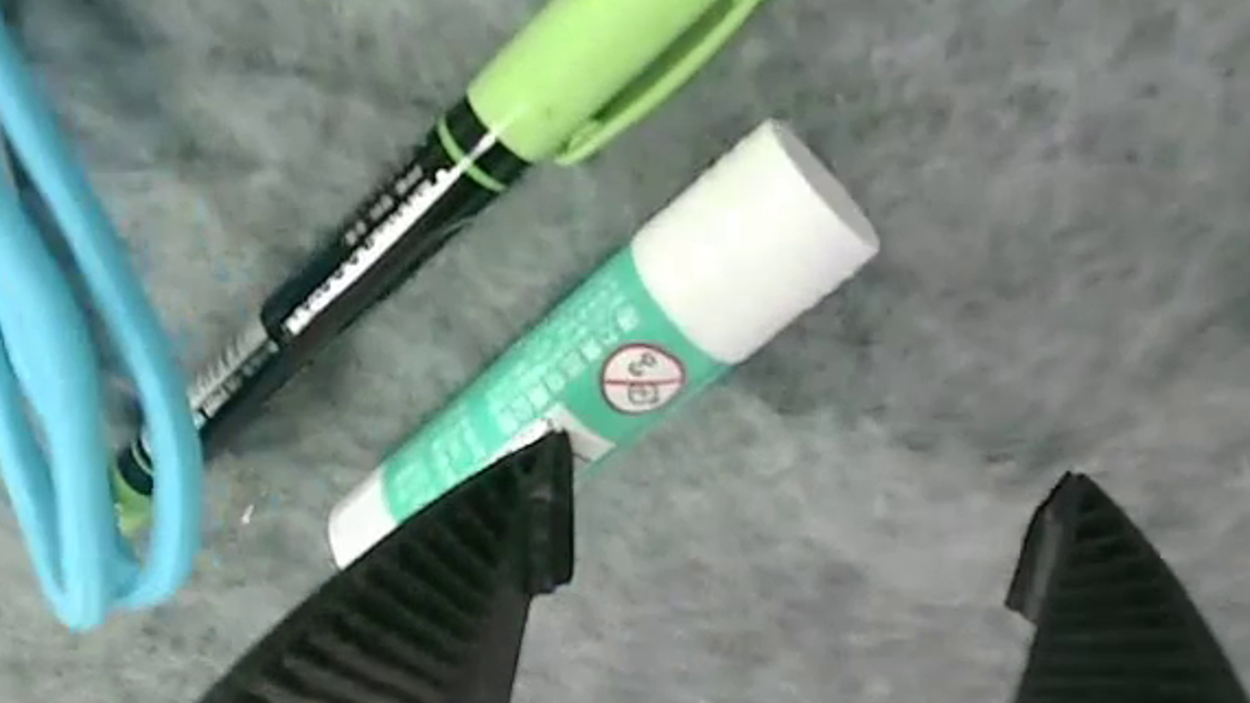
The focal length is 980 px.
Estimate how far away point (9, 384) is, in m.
0.133
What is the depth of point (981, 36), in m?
0.115
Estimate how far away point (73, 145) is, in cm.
12.6
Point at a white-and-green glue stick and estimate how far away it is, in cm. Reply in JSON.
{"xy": [762, 235], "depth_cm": 11.0}
